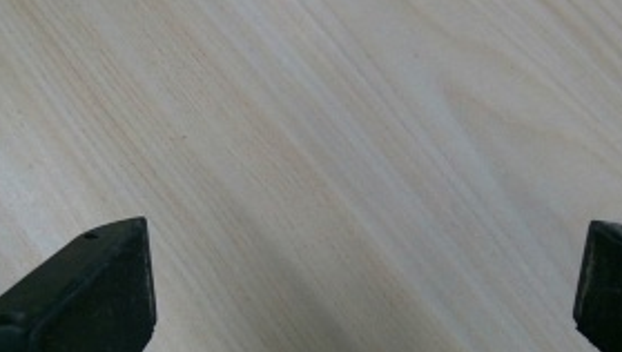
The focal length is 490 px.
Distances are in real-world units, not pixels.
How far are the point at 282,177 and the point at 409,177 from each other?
0.131ft

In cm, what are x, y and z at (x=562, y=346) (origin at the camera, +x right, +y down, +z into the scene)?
(7.5, 5.1, 13.9)

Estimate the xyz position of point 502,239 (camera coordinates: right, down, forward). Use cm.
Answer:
(5.9, 2.0, 14.8)

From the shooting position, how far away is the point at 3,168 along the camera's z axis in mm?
150

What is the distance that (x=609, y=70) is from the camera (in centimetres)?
16.5

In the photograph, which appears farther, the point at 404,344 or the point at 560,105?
the point at 560,105

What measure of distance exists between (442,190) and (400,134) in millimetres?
22

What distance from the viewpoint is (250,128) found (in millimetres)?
156

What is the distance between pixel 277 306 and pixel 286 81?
0.07m

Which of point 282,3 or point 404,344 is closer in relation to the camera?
point 404,344

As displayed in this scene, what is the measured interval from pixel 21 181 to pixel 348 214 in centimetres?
10.0

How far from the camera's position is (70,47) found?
16.2 cm

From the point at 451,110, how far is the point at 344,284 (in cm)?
6.7

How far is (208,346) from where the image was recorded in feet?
0.45

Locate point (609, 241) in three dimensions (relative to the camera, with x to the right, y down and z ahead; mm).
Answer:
(53, 12, 84)

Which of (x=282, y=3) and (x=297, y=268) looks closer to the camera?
(x=297, y=268)

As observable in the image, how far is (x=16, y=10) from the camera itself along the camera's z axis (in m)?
0.17

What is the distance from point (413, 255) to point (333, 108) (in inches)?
2.10

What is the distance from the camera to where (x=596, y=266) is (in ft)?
0.29

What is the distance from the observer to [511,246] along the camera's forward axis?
147 millimetres

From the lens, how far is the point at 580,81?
16.4 cm
